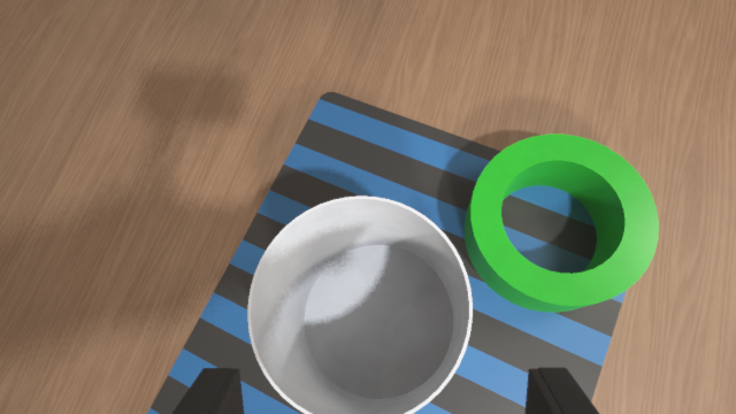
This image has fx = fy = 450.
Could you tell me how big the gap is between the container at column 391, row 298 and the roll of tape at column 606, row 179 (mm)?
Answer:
25
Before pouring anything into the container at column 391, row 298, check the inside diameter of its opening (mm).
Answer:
109
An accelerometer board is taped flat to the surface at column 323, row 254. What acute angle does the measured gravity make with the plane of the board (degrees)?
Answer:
0
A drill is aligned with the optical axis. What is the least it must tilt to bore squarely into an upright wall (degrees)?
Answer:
71
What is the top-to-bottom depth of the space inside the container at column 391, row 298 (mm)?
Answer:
106
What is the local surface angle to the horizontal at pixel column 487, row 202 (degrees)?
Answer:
0
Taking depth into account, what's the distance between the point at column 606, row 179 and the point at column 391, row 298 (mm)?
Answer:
165
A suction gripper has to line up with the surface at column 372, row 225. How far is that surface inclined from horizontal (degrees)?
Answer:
90
